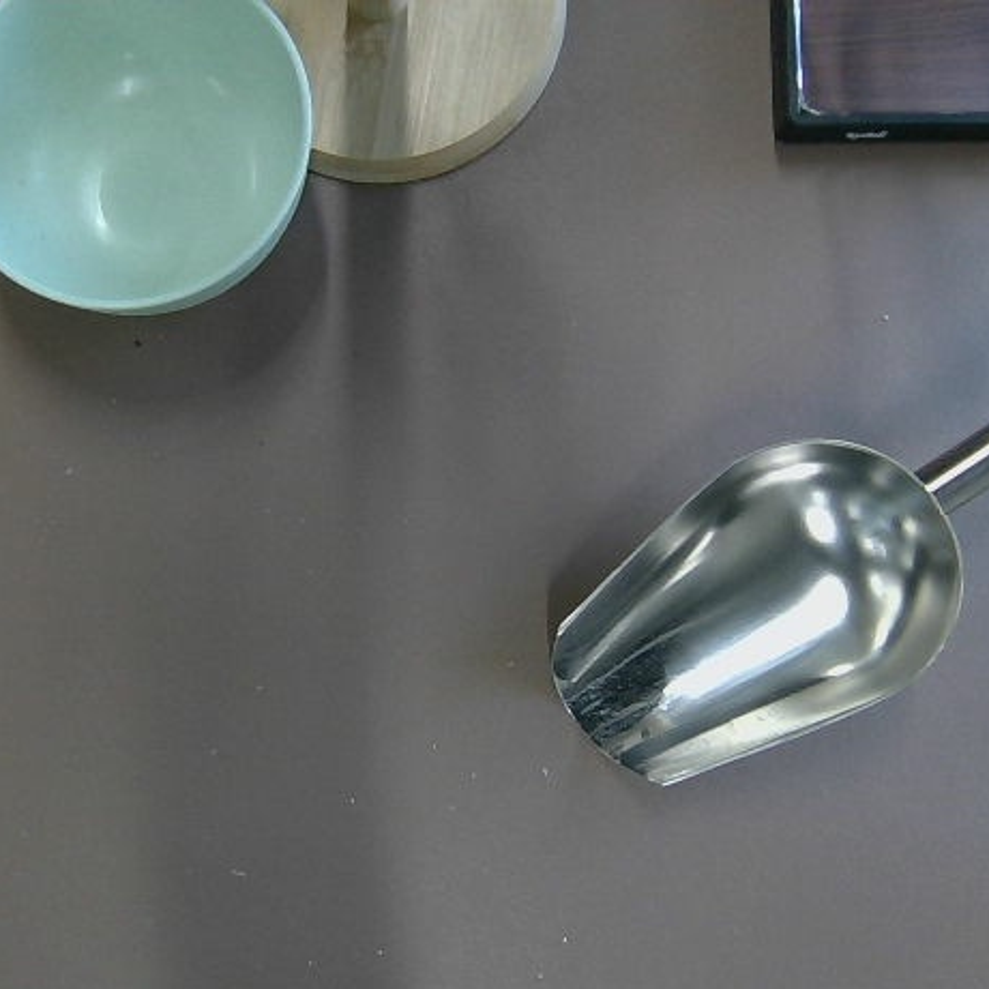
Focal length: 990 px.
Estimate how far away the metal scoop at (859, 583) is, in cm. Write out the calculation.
Actual size ~ 9.3 cm
Opposite edges: (803, 442), (901, 687)
Size in the image = sqrt((901 - 803)**2 + (687 - 442)**2) = 264 px
Depth = focal length * actual size / size in the image = 990 * 9.3 / 264 = 34.9 cm
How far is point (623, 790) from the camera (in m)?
0.379
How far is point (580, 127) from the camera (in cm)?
40.2
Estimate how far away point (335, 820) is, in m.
0.381
